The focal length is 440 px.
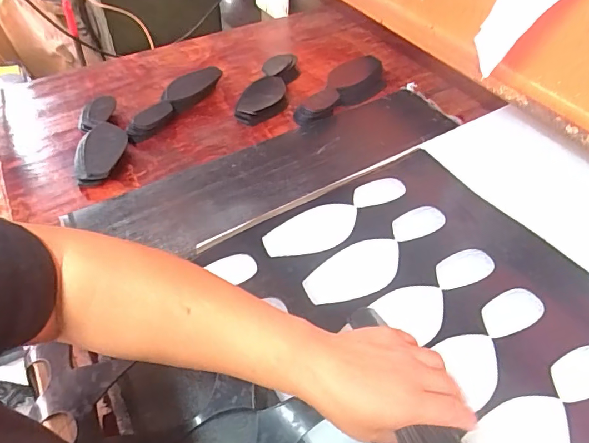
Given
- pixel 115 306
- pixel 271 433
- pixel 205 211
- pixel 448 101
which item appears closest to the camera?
pixel 115 306

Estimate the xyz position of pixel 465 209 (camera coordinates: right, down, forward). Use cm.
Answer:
(20.6, -1.4, 53.5)

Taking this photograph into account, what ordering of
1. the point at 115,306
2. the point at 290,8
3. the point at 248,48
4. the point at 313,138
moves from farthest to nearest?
the point at 290,8 > the point at 248,48 > the point at 313,138 > the point at 115,306

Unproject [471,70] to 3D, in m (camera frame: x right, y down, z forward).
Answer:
(0.255, -0.216, 0.640)

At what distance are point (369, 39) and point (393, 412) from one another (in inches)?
31.35

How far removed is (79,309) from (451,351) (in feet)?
1.029

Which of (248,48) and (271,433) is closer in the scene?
(271,433)

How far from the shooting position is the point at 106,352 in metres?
0.310

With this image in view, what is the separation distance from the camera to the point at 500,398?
1.246 feet

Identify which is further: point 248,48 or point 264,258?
point 248,48

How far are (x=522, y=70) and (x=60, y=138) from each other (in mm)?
691

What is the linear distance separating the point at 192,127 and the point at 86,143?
162 millimetres

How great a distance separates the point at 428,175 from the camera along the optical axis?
57.6 centimetres

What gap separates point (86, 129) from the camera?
70.1 centimetres

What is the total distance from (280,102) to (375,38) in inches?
12.32

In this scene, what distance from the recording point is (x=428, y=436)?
1.112ft

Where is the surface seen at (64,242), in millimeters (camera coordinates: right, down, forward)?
(-155, 14, 299)

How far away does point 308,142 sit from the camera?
2.225 ft

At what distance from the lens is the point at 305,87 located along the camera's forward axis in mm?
799

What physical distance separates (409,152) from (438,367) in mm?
342

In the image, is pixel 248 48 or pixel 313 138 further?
pixel 248 48

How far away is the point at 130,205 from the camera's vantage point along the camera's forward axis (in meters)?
0.598

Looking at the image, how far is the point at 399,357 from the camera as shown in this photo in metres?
0.322
